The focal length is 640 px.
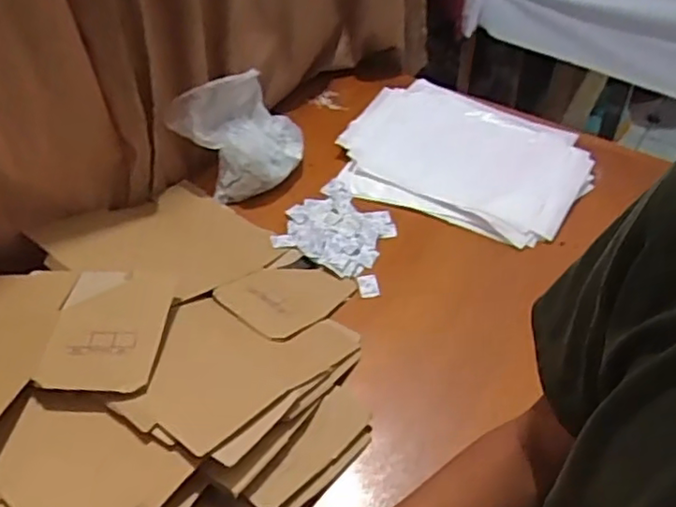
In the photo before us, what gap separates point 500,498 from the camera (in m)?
0.485

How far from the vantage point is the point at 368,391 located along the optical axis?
2.819 feet

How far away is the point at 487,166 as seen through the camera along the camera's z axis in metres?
1.187

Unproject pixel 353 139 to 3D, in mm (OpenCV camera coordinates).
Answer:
(29, -213, 1204)

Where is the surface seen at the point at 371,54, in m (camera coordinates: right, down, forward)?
(0.071, -0.427, 1.380)

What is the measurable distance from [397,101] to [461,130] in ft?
0.480

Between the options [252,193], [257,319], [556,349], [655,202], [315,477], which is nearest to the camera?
[655,202]

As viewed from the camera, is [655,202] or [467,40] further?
[467,40]

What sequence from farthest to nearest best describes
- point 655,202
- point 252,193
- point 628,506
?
point 252,193
point 655,202
point 628,506

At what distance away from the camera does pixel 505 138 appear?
1217 millimetres

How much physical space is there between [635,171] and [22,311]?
102.6cm

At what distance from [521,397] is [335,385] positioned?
254 millimetres

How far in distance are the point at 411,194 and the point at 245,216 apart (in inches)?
11.43

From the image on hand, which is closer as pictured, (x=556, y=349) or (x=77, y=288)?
(x=556, y=349)

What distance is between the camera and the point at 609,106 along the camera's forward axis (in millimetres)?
2189

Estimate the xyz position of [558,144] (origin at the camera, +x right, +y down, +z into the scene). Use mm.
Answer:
(413, -204, 1204)

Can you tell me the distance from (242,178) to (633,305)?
85.1cm

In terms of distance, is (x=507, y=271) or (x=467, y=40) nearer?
(x=507, y=271)

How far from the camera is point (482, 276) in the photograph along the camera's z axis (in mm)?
1032

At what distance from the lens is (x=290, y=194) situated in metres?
1.134

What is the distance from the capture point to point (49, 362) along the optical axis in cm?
75.9

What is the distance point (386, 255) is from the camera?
41.09 inches

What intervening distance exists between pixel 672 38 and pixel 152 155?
3.580ft
